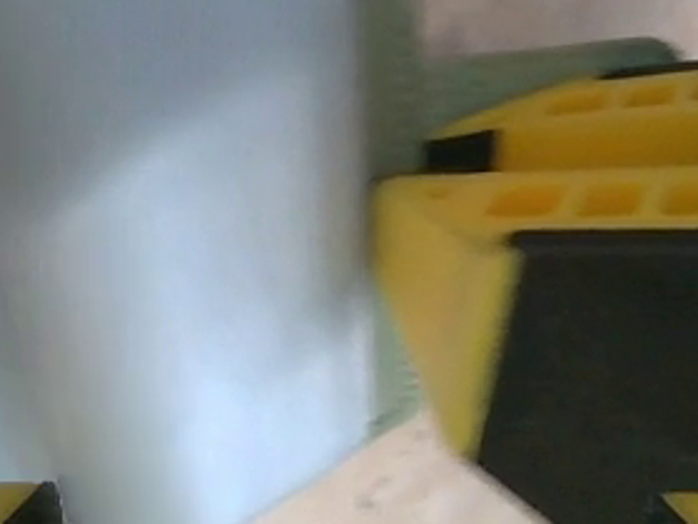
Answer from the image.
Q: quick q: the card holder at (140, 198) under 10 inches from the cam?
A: yes
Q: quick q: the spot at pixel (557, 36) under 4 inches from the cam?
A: no
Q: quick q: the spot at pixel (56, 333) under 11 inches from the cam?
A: yes
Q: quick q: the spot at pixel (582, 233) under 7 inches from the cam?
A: yes
